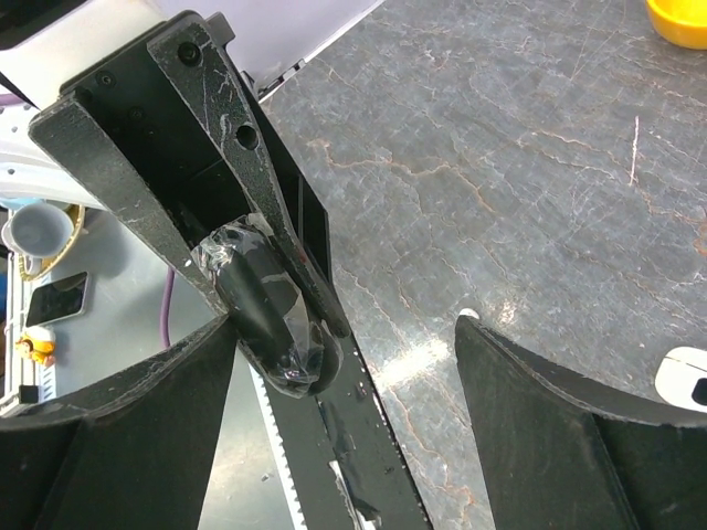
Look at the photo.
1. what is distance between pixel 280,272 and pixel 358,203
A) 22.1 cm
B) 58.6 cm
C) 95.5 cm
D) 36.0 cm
D) 36.0 cm
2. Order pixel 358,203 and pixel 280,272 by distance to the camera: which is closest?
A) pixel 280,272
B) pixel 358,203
A) pixel 280,272
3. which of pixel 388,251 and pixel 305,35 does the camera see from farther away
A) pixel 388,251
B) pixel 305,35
B) pixel 305,35
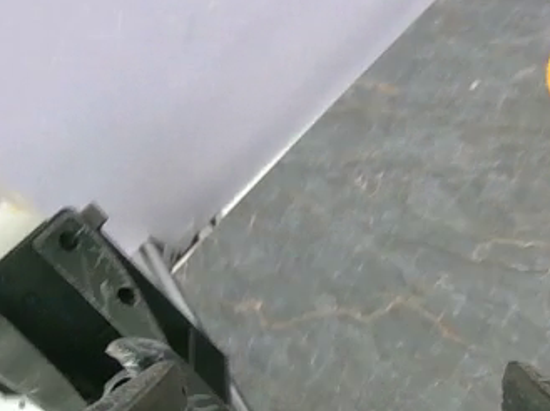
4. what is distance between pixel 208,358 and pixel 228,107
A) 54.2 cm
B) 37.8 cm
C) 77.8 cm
A) 54.2 cm
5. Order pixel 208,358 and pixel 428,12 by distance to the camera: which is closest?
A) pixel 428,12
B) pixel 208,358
B) pixel 208,358
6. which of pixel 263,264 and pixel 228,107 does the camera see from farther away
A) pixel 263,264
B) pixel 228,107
B) pixel 228,107
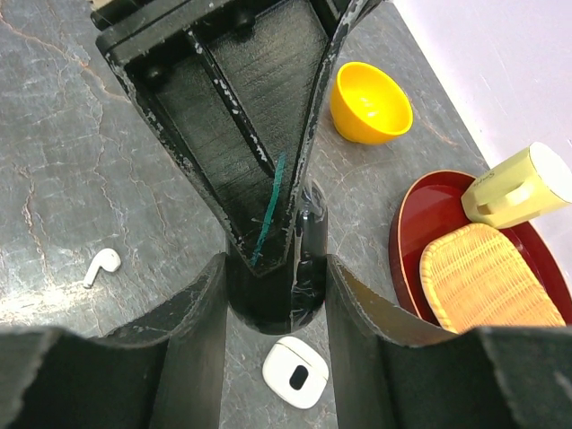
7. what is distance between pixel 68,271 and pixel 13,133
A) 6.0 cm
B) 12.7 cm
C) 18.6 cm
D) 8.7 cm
B) 12.7 cm
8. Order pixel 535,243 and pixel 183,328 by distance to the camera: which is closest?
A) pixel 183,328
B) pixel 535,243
A) pixel 183,328
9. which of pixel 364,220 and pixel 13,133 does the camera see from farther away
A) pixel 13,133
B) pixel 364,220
B) pixel 364,220
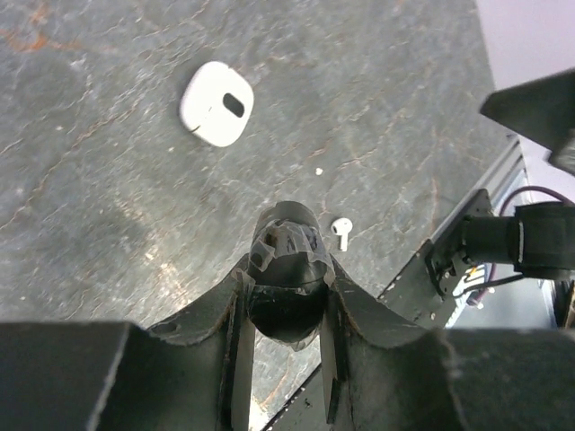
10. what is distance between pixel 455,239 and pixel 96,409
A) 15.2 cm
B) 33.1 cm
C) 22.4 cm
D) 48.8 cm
D) 48.8 cm
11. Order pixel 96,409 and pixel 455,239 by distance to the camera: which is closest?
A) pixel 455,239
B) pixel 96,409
B) pixel 96,409
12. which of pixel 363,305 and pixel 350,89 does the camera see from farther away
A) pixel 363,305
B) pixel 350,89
B) pixel 350,89
